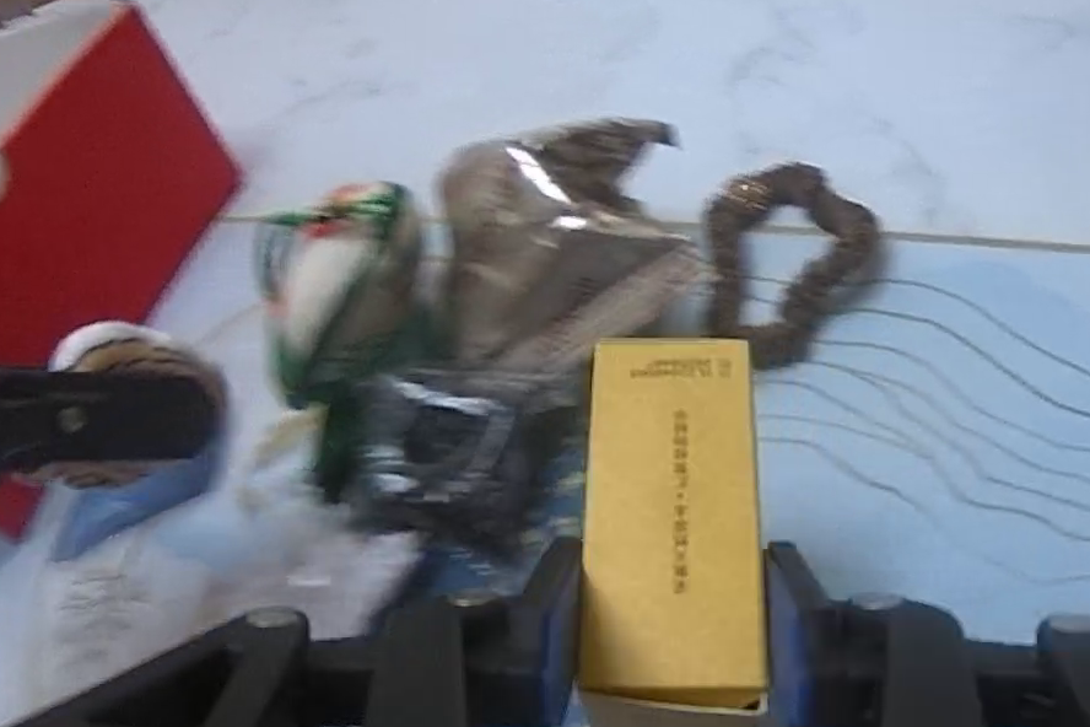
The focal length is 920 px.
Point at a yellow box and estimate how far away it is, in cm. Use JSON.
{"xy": [672, 490], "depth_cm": 14.3}
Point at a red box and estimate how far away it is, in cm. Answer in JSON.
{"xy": [66, 233], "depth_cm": 30.5}
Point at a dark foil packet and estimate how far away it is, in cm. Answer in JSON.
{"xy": [442, 447], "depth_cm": 24.5}
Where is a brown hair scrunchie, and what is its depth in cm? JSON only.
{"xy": [798, 257], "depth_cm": 29.9}
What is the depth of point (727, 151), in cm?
33.9
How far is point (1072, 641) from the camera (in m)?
0.085
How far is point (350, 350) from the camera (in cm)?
24.8
